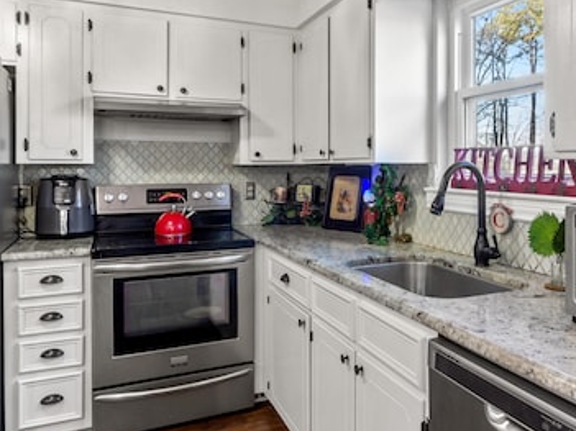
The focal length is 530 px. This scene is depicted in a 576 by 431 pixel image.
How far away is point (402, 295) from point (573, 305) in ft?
1.73

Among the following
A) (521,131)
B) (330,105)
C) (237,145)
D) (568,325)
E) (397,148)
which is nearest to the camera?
(568,325)

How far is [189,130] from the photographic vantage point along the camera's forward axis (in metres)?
3.51

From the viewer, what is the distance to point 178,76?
317 centimetres

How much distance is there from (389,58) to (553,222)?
3.98 ft

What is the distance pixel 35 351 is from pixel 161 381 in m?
0.59

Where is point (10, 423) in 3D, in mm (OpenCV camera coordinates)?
(-1246, 943, 2745)

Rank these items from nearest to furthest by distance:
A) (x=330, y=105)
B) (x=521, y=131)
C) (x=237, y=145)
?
(x=521, y=131) < (x=330, y=105) < (x=237, y=145)

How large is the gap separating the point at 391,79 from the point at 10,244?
2045mm

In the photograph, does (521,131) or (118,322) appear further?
(118,322)

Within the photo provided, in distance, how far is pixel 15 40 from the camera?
2.91 meters

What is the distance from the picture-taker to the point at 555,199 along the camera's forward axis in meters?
1.77

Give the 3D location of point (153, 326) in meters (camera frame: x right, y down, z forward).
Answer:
(-0.65, 0.55, 2.84)

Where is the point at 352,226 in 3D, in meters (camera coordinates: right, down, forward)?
(0.38, 0.06, 3.03)

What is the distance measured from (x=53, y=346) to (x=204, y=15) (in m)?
1.95

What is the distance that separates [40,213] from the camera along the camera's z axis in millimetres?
3073

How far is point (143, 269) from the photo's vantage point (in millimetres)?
2771

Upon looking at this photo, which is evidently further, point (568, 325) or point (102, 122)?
point (102, 122)

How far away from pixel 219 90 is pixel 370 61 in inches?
44.8

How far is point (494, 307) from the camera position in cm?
145

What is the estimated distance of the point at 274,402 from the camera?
9.47ft

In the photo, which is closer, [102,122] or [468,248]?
[468,248]

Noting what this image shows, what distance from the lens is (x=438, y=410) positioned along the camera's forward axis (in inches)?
53.9
